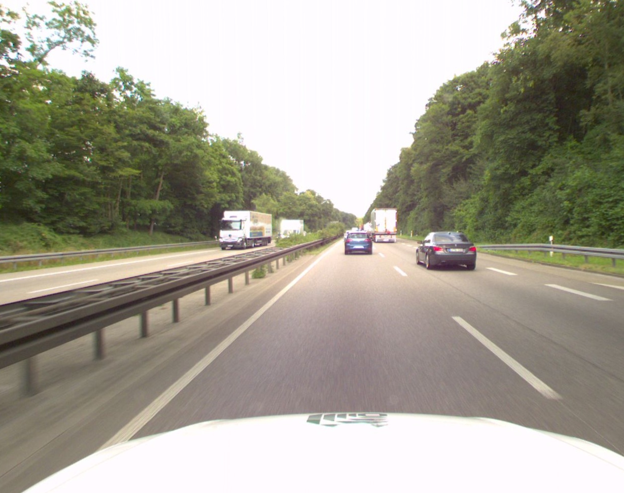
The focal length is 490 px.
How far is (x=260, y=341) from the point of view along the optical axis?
6.95 meters

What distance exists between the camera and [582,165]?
2551 centimetres

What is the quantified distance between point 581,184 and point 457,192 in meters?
29.3

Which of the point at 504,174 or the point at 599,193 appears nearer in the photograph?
the point at 599,193

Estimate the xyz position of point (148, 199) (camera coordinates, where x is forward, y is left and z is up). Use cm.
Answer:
(5682, 1837, 533)

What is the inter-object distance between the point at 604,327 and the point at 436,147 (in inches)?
2065

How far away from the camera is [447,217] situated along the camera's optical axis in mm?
56144

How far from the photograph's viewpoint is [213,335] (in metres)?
7.37

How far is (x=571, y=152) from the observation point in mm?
29654

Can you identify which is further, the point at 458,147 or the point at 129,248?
the point at 458,147

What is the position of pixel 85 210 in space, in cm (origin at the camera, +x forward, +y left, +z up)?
(3982, 1774, 287)

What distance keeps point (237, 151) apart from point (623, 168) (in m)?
62.2

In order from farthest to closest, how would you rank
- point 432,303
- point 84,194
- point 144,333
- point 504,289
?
point 84,194
point 504,289
point 432,303
point 144,333

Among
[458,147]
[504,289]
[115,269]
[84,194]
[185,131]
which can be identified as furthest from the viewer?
[458,147]

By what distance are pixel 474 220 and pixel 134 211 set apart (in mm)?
32509

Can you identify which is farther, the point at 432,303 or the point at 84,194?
the point at 84,194

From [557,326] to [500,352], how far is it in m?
2.13

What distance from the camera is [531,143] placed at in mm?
35132

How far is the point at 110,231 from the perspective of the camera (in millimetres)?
43843

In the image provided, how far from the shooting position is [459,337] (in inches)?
269

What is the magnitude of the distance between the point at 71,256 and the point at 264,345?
27.3 metres

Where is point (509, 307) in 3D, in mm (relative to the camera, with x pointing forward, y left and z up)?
(9427, -3847, -1158)

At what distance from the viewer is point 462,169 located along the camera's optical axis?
185 feet
